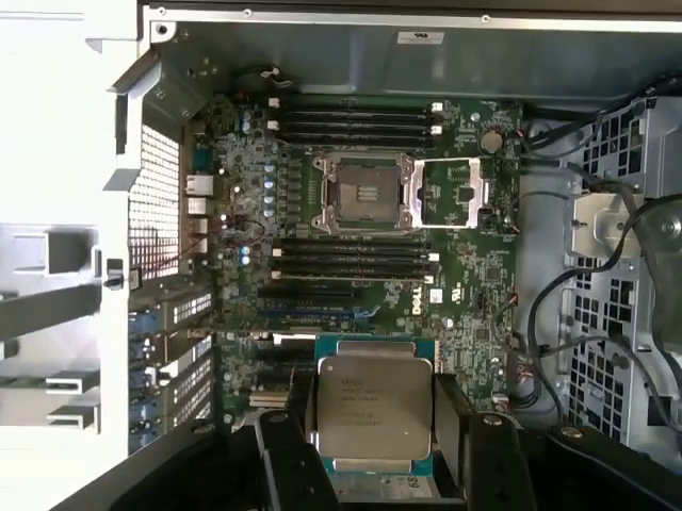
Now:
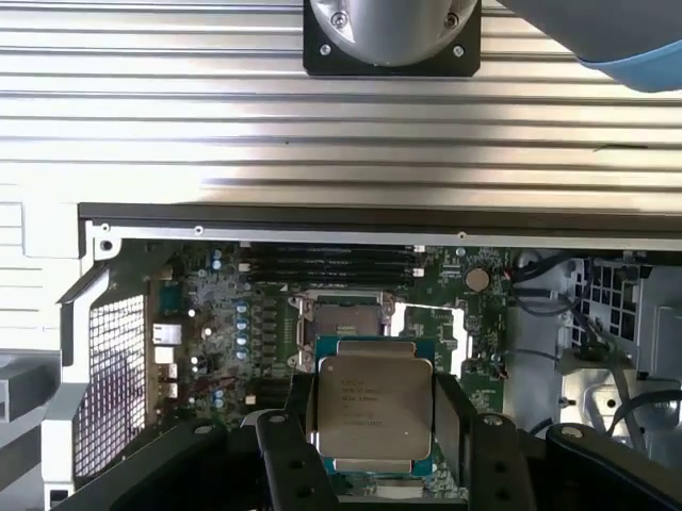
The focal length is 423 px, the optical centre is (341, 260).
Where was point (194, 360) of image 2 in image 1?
[223, 217]
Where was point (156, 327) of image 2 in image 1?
[189, 178]
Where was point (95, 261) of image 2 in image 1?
[151, 44]
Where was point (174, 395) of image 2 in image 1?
[204, 250]
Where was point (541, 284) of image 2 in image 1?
[551, 154]
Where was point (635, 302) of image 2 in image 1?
[642, 134]
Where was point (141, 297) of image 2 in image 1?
[176, 144]
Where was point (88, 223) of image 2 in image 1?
[146, 6]
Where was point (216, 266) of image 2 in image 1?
[245, 128]
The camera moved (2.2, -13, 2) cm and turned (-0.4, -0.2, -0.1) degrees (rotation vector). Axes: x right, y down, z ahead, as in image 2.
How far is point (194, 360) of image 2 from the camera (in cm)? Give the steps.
Same point in image 1: (223, 217)
Lens distortion: small
Without the rotation = (223, 217) rotated by (0.4, 0.2, 0.1) degrees = (225, 214)
Shift in y = 214 − 360 = -146 px
Pixels from centre = 214 − 260 = -46 px
Depth = (focal length × move down − pixels from centre × move ahead) ÷ shift = (423 × (-13) − (-46) × 2) ÷ (-146) = (-5499 − (-92)) ÷ (-146) = -5407 ÷ (-146) = 37.0 cm
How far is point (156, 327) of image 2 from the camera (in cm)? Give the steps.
Same point in image 1: (189, 178)
Lens distortion: small
Without the rotation = (189, 178) rotated by (0.4, 0.2, 0.1) degrees = (191, 175)
Shift in y = 175 − 327 = -152 px
Pixels from centre = 175 − 260 = -85 px
Depth = (focal length × move down − pixels from centre × move ahead) ÷ shift = (423 × (-13) − (-85) × 2) ÷ (-152) = (-5499 − (-170)) ÷ (-152) = -5329 ÷ (-152) = 35.1 cm
